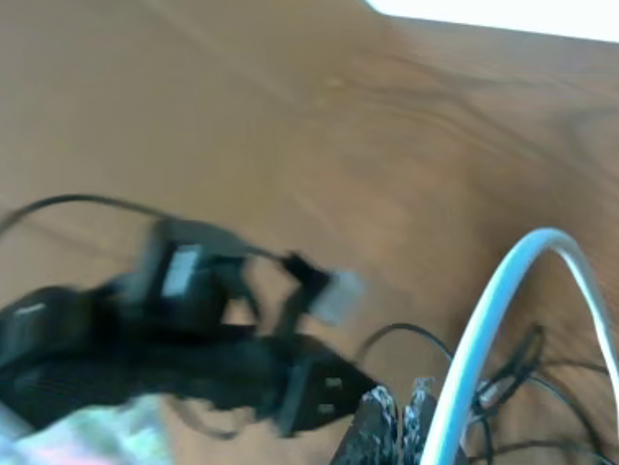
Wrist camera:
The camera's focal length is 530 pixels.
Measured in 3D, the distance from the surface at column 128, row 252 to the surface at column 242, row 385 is 64.9 cm.
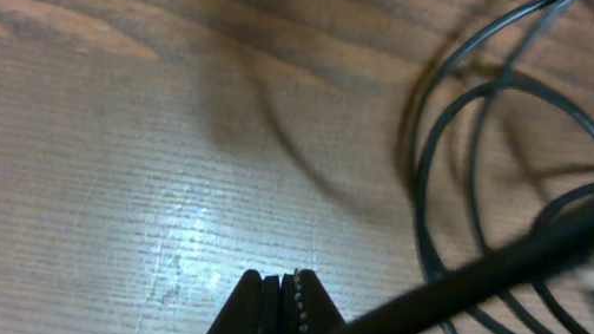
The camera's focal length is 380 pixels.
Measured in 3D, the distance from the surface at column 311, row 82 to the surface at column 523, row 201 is 12.1 cm.
